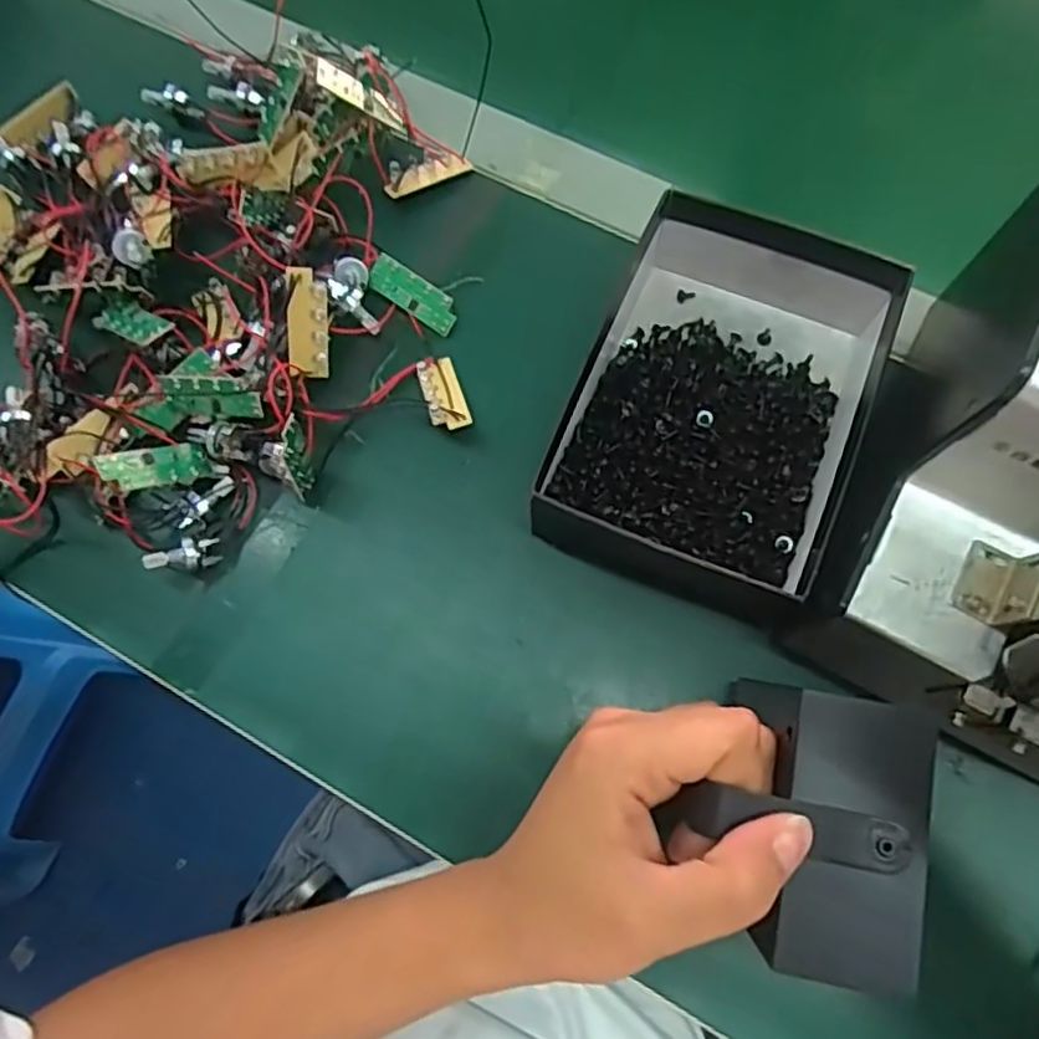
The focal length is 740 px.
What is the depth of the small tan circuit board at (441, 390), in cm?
34.6
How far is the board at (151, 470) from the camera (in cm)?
31.5
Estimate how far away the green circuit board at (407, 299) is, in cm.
36.5
